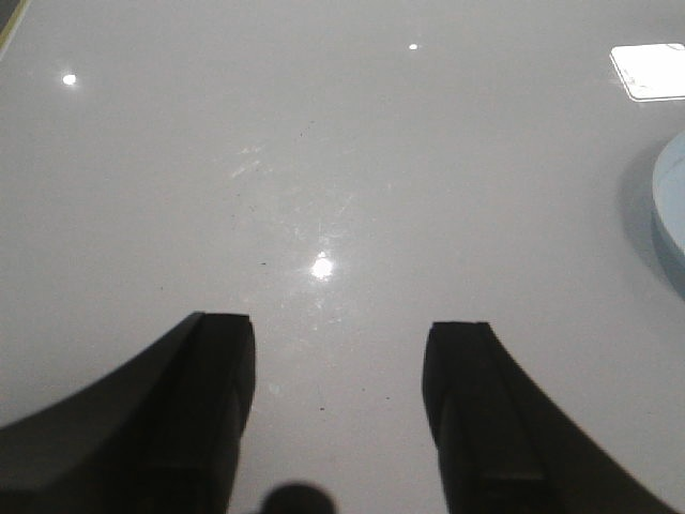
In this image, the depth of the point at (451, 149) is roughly 17 in.
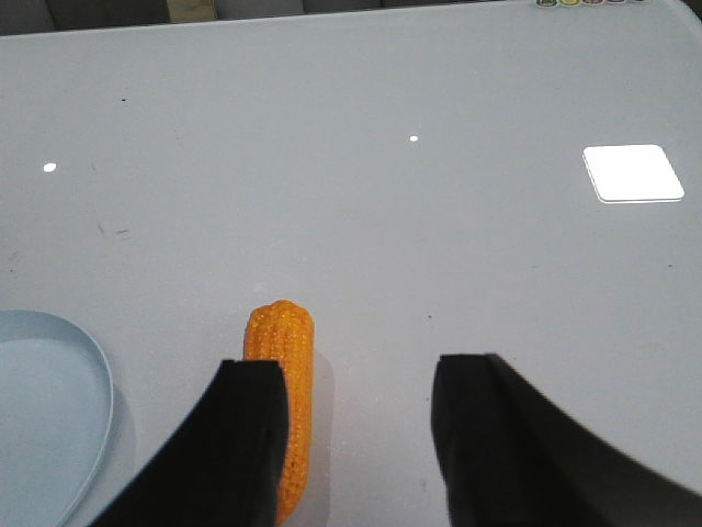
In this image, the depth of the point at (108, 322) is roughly 16 in.
